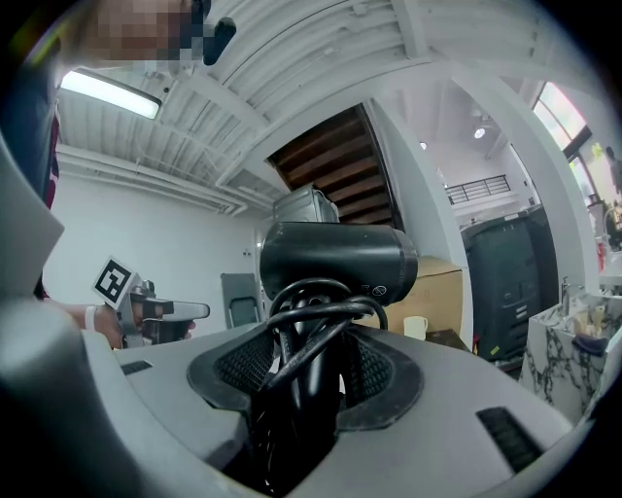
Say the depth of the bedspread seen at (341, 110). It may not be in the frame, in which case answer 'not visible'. not visible
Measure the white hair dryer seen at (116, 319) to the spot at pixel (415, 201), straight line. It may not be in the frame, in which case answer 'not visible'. not visible
